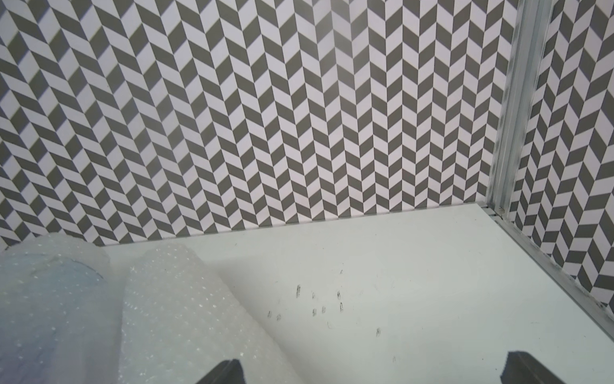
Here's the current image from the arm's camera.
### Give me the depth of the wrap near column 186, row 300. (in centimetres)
23.2

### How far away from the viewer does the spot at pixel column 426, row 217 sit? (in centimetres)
45.7

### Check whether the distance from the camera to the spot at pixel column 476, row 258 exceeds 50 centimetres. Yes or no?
no

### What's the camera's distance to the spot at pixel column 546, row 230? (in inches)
14.4

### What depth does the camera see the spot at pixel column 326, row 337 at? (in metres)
0.276

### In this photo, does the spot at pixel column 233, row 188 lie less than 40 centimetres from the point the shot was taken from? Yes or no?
no

